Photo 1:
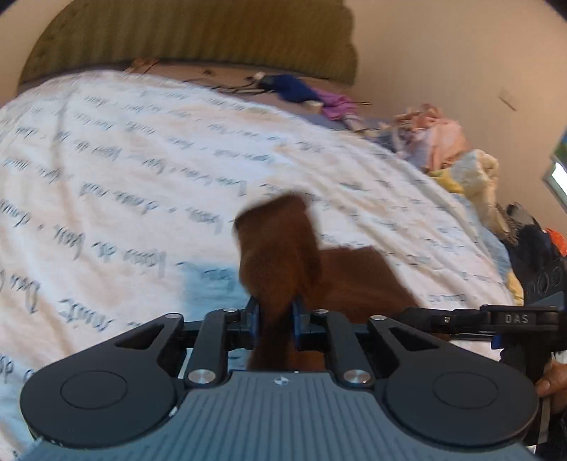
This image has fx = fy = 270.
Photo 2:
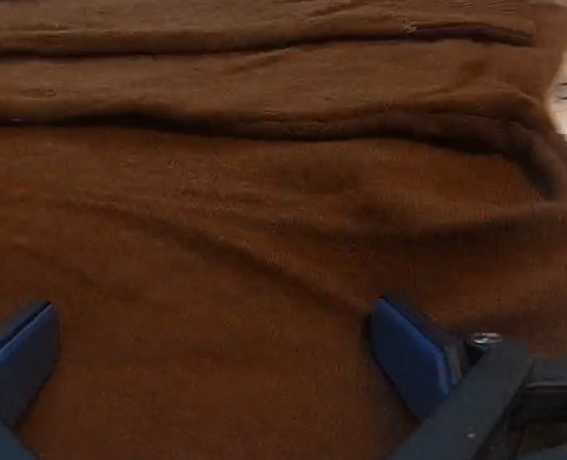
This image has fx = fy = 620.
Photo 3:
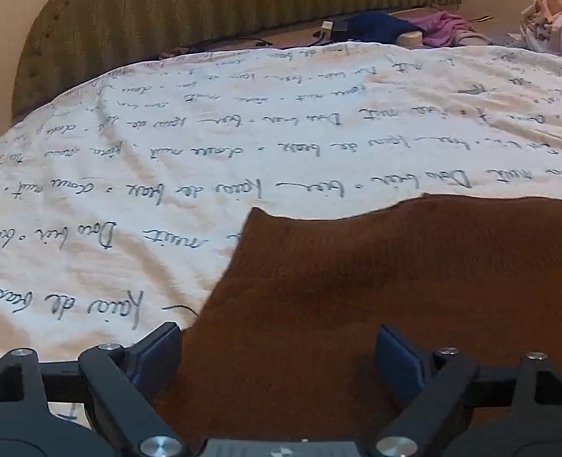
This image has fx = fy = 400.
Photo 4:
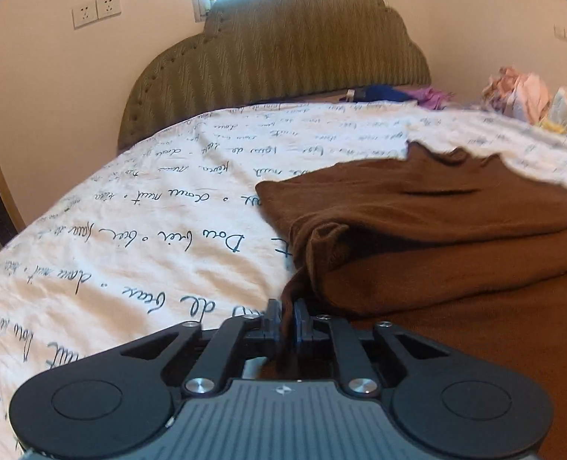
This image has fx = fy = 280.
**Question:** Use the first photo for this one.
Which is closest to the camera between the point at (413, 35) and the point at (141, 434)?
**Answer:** point at (141, 434)

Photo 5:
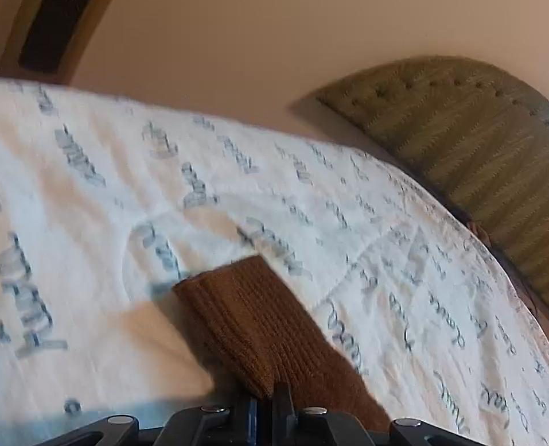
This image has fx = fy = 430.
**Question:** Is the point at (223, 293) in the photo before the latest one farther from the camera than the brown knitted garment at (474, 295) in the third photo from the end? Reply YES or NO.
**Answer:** NO.

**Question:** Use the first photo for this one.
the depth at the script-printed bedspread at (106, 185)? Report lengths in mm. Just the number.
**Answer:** 239

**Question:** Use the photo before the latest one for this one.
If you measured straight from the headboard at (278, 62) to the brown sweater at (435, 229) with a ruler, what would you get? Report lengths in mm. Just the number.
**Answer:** 1087

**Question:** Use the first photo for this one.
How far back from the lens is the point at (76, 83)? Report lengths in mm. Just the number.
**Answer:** 323

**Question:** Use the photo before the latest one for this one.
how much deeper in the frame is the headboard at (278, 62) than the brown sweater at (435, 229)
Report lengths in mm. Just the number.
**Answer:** 824

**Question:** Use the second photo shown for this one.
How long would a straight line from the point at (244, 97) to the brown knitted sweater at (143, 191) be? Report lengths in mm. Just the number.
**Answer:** 52

